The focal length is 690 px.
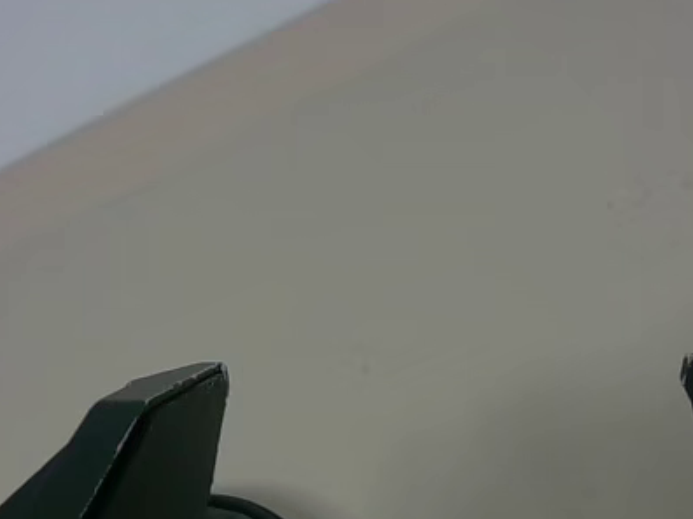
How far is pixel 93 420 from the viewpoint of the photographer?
0.072 metres

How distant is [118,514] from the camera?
0.212 feet

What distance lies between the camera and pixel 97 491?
0.063 meters

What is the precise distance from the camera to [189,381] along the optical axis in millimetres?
89

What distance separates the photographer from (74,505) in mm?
61
